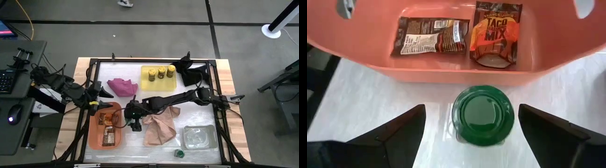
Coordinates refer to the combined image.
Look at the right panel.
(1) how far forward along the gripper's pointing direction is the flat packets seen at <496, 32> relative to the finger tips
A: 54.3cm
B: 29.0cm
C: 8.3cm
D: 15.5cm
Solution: D
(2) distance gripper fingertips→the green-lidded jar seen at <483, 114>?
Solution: 0.8cm
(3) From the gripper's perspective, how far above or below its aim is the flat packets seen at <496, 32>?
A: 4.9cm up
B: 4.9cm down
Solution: A
